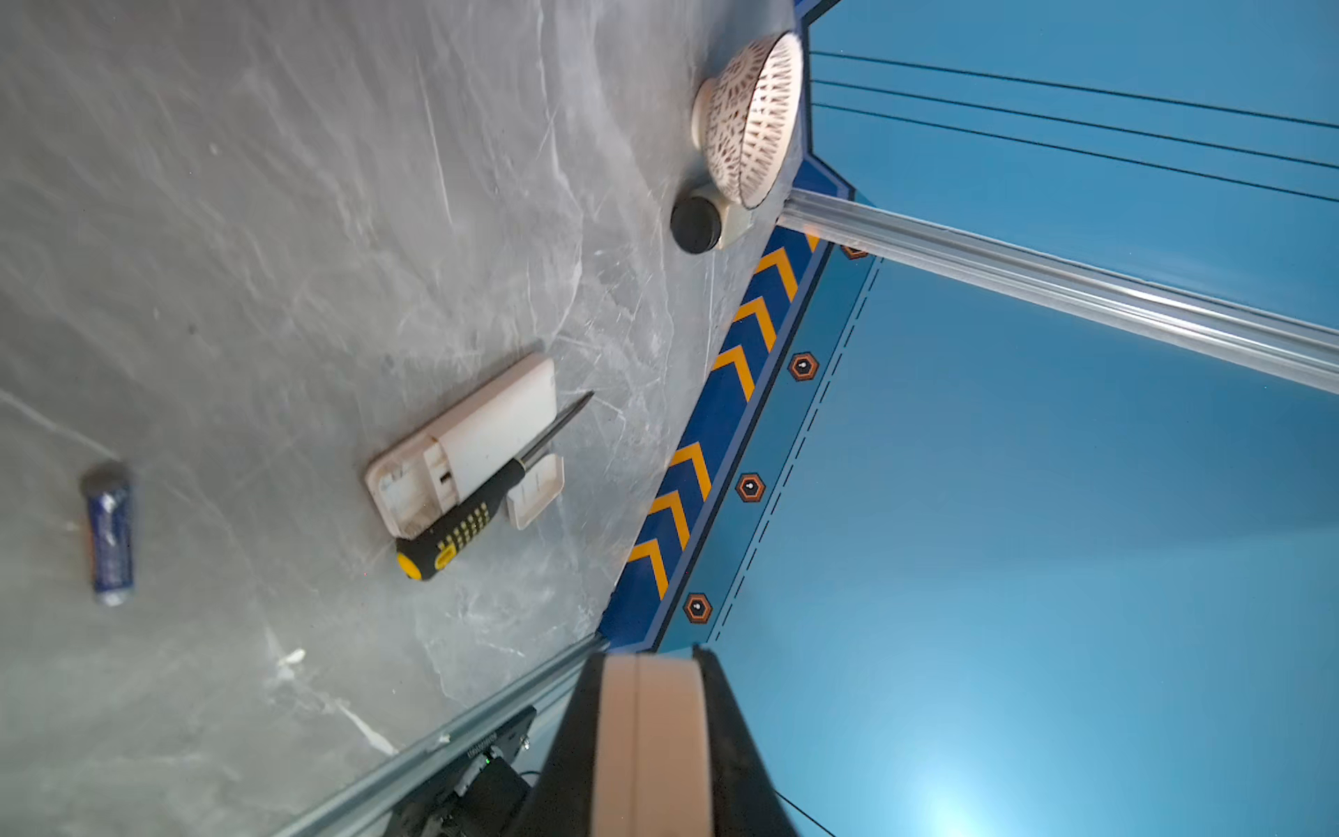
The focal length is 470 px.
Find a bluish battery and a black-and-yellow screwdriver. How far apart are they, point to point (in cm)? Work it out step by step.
Bluish battery: at (109, 480), depth ~ 15.5 cm
Black-and-yellow screwdriver: at (425, 553), depth ~ 26.8 cm
Difference across the image ~ 7.4 cm
Depth difference = 26.8 - 15.5 = 11.3 cm
Total distance = sqrt(difference across the image**2 + depth difference**2) = sqrt(7.4**2 + 11.3**2) = 13.5 cm
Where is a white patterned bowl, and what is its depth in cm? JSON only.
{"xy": [746, 106], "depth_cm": 32.2}
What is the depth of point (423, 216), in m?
0.214
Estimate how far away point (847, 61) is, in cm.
49.2
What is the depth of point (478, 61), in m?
0.208
